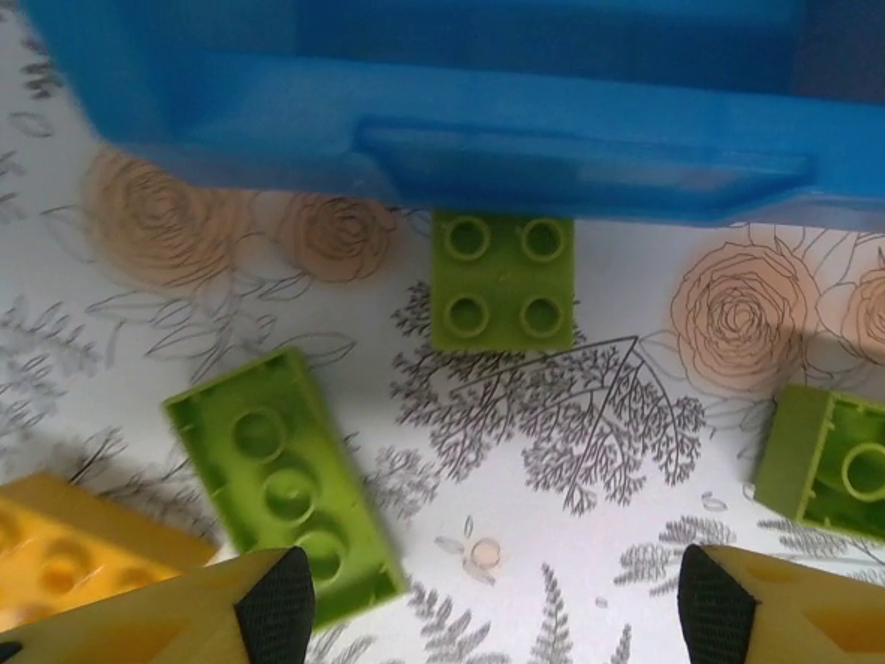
Tell me whether the square green lego at pixel (502,281) has to head closer to the camera or farther from the camera to reach the blue container at pixel (449,90). closer
Which vertical direction in the image should the gripper move in to line up with the square green lego at pixel (502,281)? up
Which vertical direction, in this photo, should the gripper move to close the distance between itself and the blue container at pixel (449,90)? up
